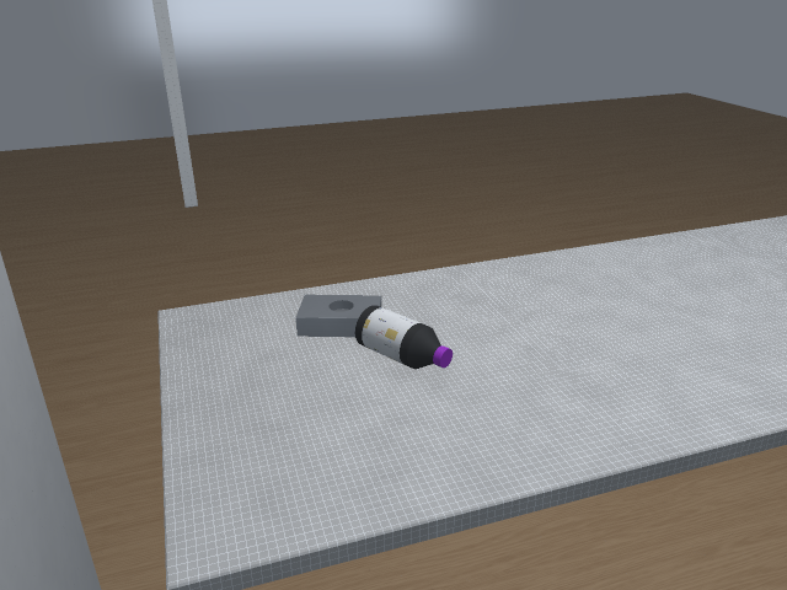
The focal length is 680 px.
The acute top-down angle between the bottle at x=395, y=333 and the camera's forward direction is 48°.
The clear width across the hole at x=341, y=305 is 4.1 centimeters.
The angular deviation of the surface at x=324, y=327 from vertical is 0°.
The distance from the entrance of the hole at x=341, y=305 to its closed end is 1.6 centimeters.
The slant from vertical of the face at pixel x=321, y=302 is 90°.
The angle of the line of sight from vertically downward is 63°.
